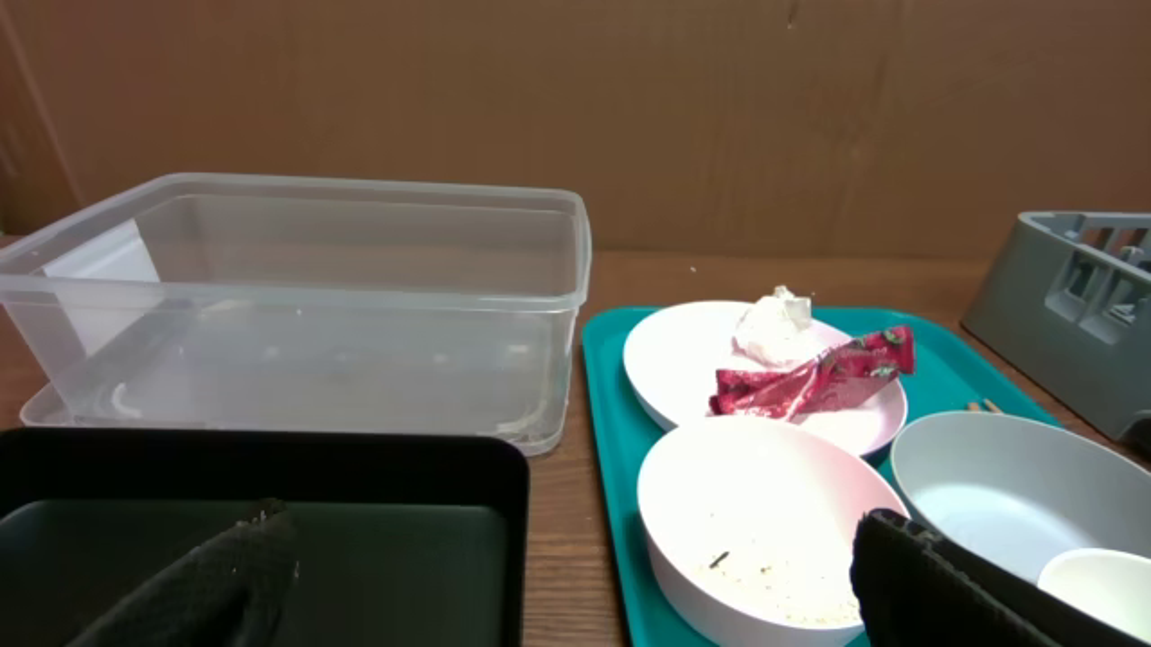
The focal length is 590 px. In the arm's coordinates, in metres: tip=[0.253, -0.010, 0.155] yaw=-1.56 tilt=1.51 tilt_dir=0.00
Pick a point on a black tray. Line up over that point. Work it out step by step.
Black tray: at (117, 495)
Spot straight below the gripper: below the image
Offset right in the image ~ -0.223 m
Offset up in the image ~ 0.148 m
Image right, in the arm's axes = (cos(yaw), sin(yaw)) = (cos(-1.56), sin(-1.56)) = (0.011, -1.000)
Image up, in the arm's axes = (-sin(yaw), cos(yaw)) = (1.000, 0.011)
Move = offset right * image right + offset up * image up = -0.223 * (0.011, -1.000) + 0.148 * (1.000, 0.011) = (0.146, 0.225) m
Target = tip + move = (0.253, -0.010) + (0.146, 0.225) = (0.399, 0.215) m
Distance to move = sqrt(0.146**2 + 0.225**2) = 0.268 m
Already lined up (within 0.02 m)? 0.268 >= 0.02, so no
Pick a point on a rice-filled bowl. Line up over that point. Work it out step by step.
Rice-filled bowl: at (758, 495)
Spot straight below the gripper: below the image
Offset right in the image ~ 0.106 m
Offset up in the image ~ 0.155 m
Image right, in the arm's axes = (cos(yaw), sin(yaw)) = (cos(-1.56), sin(-1.56)) = (0.011, -1.000)
Image up, in the arm's axes = (-sin(yaw), cos(yaw)) = (1.000, 0.011)
Move = offset right * image right + offset up * image up = 0.106 * (0.011, -1.000) + 0.155 * (1.000, 0.011) = (0.156, -0.104) m
Target = tip + move = (0.253, -0.010) + (0.156, -0.104) = (0.409, -0.114) m
Distance to move = sqrt(0.156**2 + (-0.104)**2) = 0.187 m
Already lined up (within 0.02 m)? 0.187 >= 0.02, so no
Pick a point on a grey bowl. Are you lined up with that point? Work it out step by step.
Grey bowl: at (1029, 495)
Spot straight below the gripper: below the image
Offset right in the image ~ 0.256 m
Offset up in the image ~ 0.159 m
Image right, in the arm's axes = (cos(yaw), sin(yaw)) = (cos(-1.56), sin(-1.56)) = (0.011, -1.000)
Image up, in the arm's axes = (-sin(yaw), cos(yaw)) = (1.000, 0.011)
Move = offset right * image right + offset up * image up = 0.256 * (0.011, -1.000) + 0.159 * (1.000, 0.011) = (0.162, -0.254) m
Target = tip + move = (0.253, -0.010) + (0.162, -0.254) = (0.415, -0.264) m
Distance to move = sqrt(0.162**2 + (-0.254)**2) = 0.301 m
Lined up (within 0.02 m)? 0.301 >= 0.02, so no
